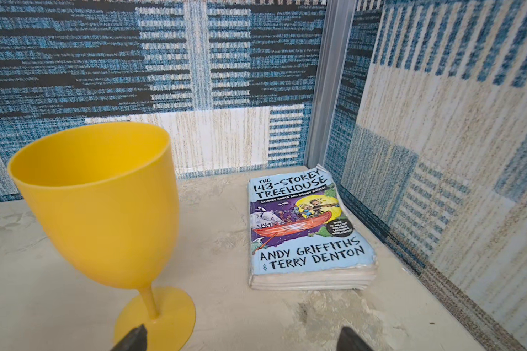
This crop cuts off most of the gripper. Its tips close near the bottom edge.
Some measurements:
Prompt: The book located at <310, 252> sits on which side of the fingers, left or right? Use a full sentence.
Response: Relative to the end effector, the book located at <310, 252> falls on the right.

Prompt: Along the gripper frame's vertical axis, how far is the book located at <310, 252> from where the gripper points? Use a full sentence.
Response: For the arm to point straight at the book located at <310, 252>, its up/down shift in the gripper frame is 71 mm down.

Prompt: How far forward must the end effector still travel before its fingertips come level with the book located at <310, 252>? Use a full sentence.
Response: For the fingertips to be even with the book located at <310, 252>, the arm must advance 155 mm.

